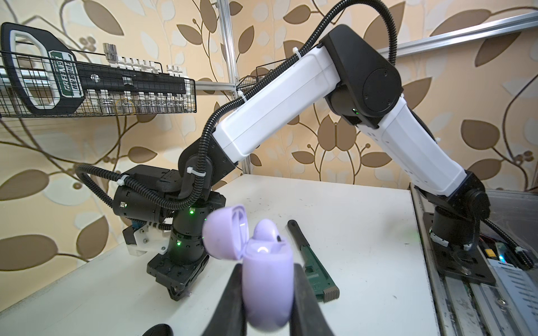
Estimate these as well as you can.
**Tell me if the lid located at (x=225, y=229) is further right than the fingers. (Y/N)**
N

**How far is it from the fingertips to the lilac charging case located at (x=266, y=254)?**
about 3.4 centimeters

